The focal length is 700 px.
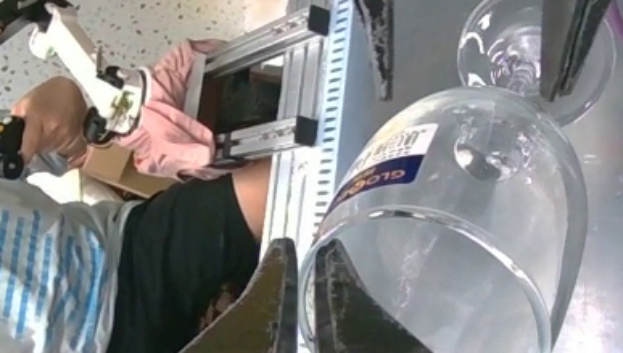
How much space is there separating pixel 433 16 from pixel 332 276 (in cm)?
53.9

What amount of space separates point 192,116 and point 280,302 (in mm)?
823

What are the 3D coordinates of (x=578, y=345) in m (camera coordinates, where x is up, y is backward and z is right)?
(-0.109, -0.446, 0.172)

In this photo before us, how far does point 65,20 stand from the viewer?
94.8 centimetres

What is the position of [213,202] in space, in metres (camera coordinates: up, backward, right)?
(-0.039, -1.056, -0.149)

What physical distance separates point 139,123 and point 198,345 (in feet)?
2.821

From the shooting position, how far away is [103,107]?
3.085 ft

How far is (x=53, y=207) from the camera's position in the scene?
1152 millimetres

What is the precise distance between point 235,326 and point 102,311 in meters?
1.070

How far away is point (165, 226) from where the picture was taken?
1094 millimetres

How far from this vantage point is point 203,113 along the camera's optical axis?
0.921 m

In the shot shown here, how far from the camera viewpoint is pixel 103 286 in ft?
3.622

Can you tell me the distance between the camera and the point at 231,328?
9.5cm

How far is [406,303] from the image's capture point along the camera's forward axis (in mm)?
147

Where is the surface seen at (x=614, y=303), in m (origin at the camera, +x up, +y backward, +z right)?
(-0.079, -0.432, 0.189)

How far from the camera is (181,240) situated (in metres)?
1.077
